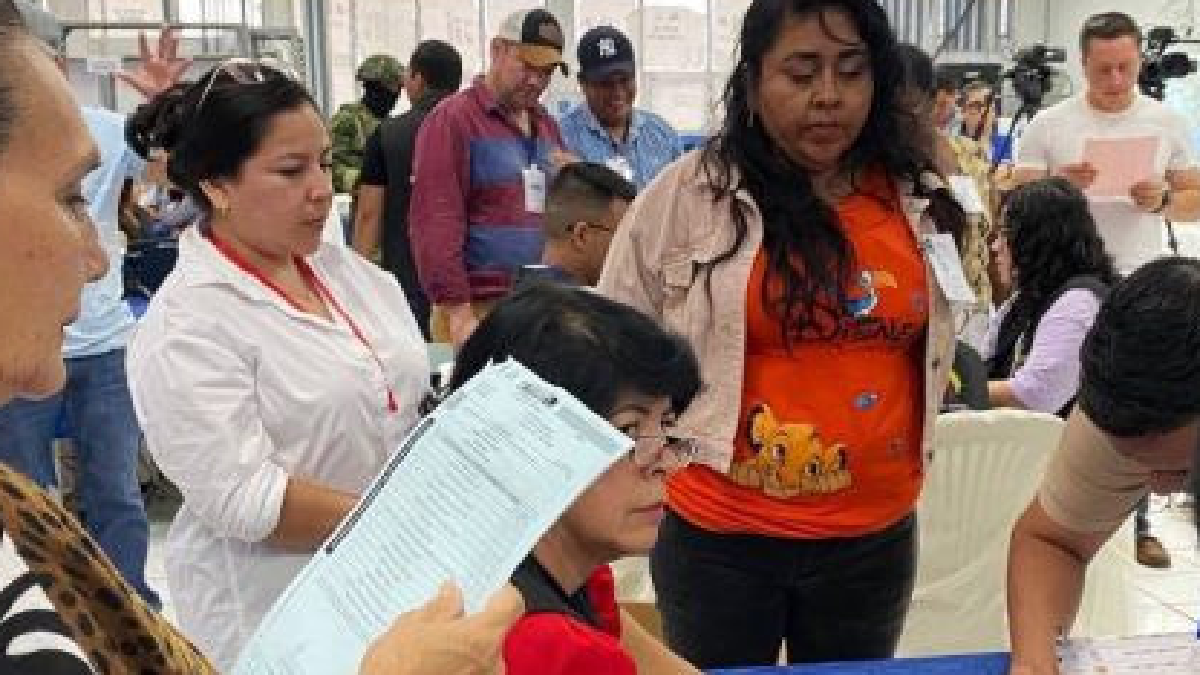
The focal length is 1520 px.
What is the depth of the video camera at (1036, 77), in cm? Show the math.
Endpoints: (1029, 45), (1029, 117)
Actual size ≈ 29.9 cm
Size in pixels = 117 − 45 = 72 px
Depth = focal length × actual size / size in pixels = 1520 × 29.9 / 72 = 631.2 cm
